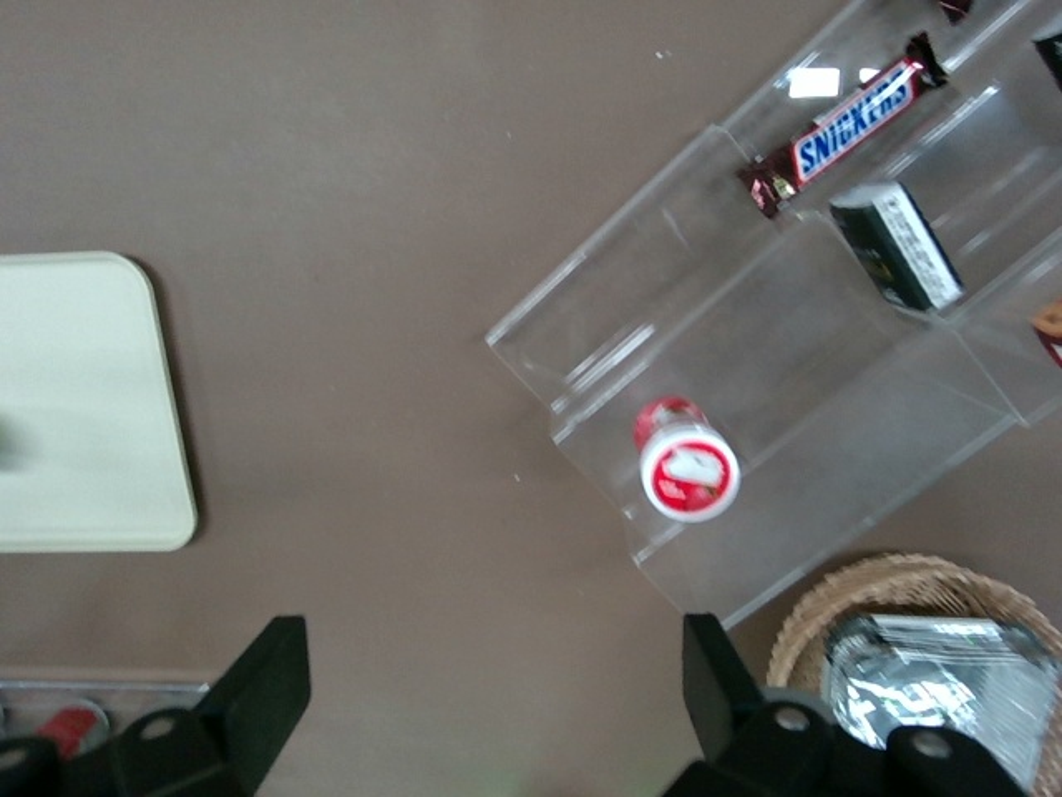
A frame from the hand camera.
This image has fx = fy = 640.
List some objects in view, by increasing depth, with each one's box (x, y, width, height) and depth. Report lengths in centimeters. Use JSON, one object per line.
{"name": "small black box", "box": [830, 183, 132, 127], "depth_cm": 34.9}
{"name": "white red round container", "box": [634, 397, 108, 126], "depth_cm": 36.3}
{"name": "Snickers candy bar", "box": [738, 33, 210, 185], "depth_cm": 44.0}
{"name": "clear plastic tray", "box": [488, 0, 574, 623], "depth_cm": 47.5}
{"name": "silver foil package", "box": [823, 614, 237, 175], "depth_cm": 50.2}
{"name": "woven basket", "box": [767, 555, 295, 242], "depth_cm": 52.3}
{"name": "white plastic board", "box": [0, 252, 196, 299], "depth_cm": 57.1}
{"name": "white red round container", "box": [37, 699, 73, 61], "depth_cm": 61.4}
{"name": "clear plastic tray", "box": [0, 676, 209, 63], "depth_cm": 64.6}

